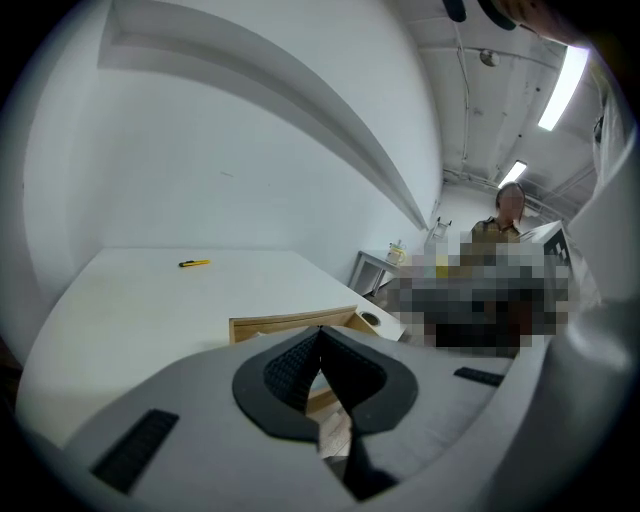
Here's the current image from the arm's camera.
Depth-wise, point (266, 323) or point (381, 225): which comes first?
Point (266, 323).

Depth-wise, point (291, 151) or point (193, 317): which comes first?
Point (193, 317).

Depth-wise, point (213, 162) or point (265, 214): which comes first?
Point (213, 162).

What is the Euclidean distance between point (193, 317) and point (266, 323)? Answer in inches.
6.6 inches.

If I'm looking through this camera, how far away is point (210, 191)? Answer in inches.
17.2 inches.

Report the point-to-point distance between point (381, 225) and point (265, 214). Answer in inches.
49.5 inches.

